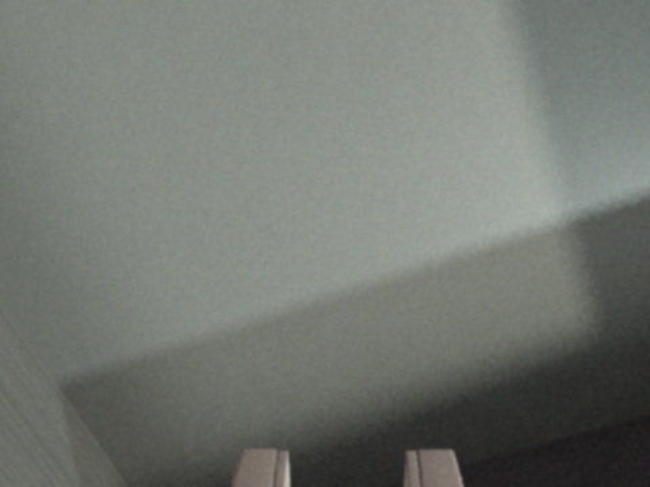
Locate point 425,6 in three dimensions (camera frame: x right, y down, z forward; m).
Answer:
(0.027, -0.064, 0.201)

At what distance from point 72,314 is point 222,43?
0.104m

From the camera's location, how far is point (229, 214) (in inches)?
9.07

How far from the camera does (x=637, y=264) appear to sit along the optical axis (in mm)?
235

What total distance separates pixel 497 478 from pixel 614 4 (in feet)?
0.530

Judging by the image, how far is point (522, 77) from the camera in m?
0.209

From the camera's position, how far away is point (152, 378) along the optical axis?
260mm

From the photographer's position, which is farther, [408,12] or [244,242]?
[244,242]

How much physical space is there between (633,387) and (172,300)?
0.160 metres

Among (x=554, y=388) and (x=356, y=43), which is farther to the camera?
(x=554, y=388)

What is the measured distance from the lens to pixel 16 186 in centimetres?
22.8

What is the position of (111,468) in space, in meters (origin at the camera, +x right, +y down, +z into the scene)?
(-0.078, 0.082, 0.277)

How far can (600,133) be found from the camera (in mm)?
216

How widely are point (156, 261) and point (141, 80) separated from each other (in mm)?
58

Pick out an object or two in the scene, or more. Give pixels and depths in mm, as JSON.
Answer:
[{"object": "bin", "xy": [347, 241], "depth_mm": 234}]

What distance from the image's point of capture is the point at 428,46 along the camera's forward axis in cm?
20.6

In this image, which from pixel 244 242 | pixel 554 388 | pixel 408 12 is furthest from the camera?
pixel 554 388

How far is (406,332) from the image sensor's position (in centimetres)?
24.9
